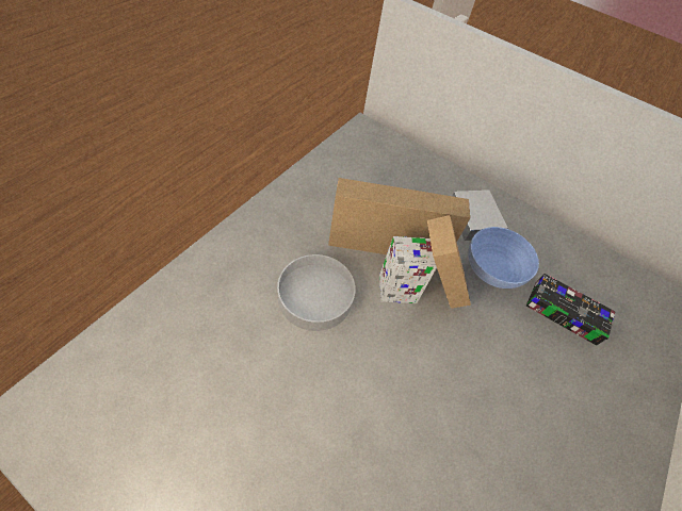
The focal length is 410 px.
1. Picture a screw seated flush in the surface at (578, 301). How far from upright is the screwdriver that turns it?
0°.
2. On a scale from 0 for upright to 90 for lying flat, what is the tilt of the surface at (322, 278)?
90°.
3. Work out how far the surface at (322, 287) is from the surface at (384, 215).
16.1 cm.
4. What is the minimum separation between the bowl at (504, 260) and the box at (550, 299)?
1.9 cm.
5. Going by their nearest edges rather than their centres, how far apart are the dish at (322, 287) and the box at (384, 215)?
4.6 cm.
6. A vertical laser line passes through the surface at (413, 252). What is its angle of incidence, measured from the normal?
0°.
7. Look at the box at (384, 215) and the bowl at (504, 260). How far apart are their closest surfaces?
3.2 cm.
